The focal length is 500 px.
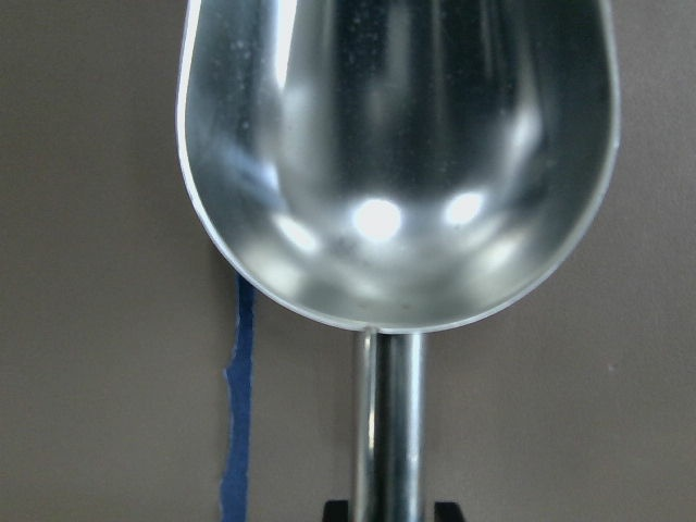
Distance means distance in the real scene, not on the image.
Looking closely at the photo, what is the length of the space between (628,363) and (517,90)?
3.73 inches

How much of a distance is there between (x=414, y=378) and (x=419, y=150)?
0.215ft

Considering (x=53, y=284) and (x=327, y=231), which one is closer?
(x=327, y=231)

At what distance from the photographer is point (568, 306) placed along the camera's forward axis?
0.527 feet

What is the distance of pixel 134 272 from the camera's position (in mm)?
167

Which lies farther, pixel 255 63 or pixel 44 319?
pixel 44 319

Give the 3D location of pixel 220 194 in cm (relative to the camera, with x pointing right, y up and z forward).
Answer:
(-3.3, 1.7, 13.0)

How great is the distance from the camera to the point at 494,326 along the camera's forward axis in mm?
163

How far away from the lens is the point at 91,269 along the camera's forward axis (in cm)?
16.8

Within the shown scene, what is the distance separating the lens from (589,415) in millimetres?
167

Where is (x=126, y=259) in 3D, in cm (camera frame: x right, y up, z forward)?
(-7.4, 0.0, 16.7)

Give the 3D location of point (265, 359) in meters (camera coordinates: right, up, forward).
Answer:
(-0.028, -0.034, 0.170)

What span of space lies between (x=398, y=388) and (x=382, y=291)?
27mm

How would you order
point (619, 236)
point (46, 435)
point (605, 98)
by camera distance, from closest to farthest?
point (605, 98)
point (619, 236)
point (46, 435)

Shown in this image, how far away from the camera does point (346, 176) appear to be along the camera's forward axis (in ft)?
0.47

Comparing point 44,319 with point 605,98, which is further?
point 44,319

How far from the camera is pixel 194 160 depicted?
0.13 m

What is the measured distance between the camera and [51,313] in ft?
0.56

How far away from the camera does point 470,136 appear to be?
144 mm

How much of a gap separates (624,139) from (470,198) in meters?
0.05

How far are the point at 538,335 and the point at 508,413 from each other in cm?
2.9

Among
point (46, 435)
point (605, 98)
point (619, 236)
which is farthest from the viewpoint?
point (46, 435)

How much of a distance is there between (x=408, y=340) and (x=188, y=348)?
0.09 meters
